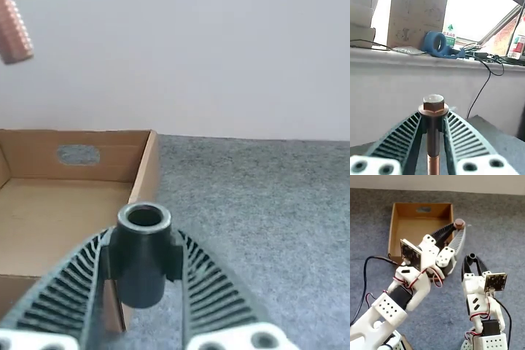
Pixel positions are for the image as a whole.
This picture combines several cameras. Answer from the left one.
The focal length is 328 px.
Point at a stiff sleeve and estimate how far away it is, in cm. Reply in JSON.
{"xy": [141, 276], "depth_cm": 11.5}
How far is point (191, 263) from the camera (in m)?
0.105
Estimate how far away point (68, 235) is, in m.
0.318
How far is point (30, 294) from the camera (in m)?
0.088
